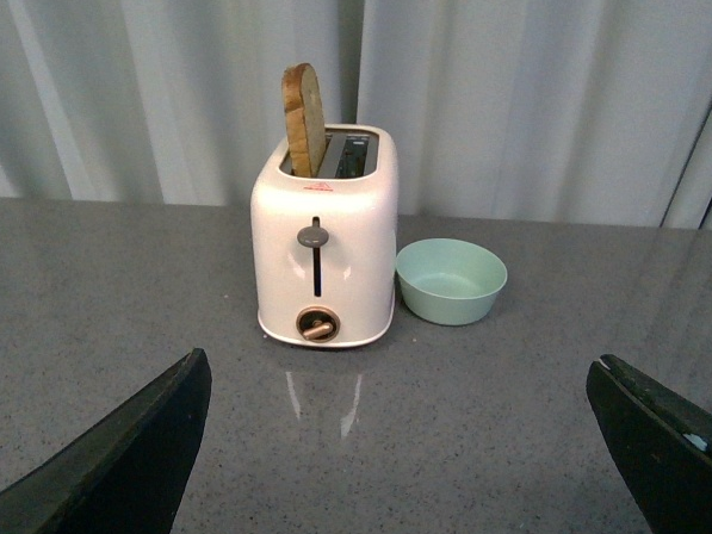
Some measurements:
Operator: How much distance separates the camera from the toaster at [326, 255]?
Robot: approximately 38.9 cm
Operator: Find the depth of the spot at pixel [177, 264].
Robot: approximately 59.8 cm
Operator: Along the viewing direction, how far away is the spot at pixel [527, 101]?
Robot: approximately 63.0 cm
